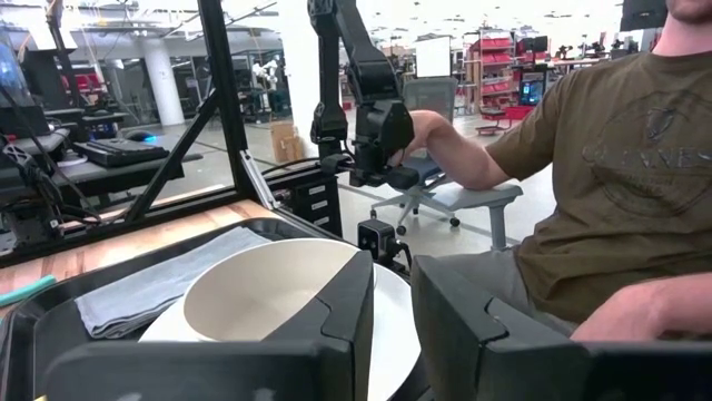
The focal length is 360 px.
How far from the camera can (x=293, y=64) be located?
3.446 metres

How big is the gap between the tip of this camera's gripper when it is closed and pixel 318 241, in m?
0.306

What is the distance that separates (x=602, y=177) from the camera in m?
0.505

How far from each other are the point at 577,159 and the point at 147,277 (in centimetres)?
62.6

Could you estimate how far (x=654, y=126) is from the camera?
45.4 centimetres

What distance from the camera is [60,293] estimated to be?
42.5 cm

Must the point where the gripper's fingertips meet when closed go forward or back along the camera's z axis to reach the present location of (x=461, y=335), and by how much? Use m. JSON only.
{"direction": "back", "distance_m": 0.044}

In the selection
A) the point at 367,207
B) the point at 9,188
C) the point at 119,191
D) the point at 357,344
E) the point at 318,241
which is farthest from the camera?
the point at 367,207

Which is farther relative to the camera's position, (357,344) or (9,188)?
(9,188)

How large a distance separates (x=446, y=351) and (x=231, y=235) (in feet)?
1.774

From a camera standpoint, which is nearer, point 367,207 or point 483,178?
point 483,178

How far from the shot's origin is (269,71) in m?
4.007

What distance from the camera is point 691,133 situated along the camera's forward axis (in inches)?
16.79

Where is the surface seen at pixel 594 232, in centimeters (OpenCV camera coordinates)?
(33.4, 4.0, 50.6)

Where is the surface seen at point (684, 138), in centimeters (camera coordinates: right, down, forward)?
(39.3, -7.9, 43.0)

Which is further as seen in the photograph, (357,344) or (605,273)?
(605,273)

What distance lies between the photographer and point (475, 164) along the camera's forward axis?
25.17 inches

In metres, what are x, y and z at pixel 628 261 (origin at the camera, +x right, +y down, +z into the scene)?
(0.352, 0.075, 0.467)

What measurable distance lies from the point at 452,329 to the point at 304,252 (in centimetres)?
34.9

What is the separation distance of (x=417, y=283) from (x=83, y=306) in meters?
0.470

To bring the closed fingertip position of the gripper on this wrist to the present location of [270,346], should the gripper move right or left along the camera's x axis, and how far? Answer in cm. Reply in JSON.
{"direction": "left", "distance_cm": 1.9}

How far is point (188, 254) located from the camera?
20.27 inches

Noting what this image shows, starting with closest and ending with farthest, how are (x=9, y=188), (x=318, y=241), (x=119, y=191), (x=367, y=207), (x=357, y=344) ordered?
(x=357, y=344) < (x=318, y=241) < (x=9, y=188) < (x=119, y=191) < (x=367, y=207)

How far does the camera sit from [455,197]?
0.666 m

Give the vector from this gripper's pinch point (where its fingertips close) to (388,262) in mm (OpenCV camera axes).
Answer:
(28, 56, 352)

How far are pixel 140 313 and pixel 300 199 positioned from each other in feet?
1.579

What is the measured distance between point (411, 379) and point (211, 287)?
202 mm
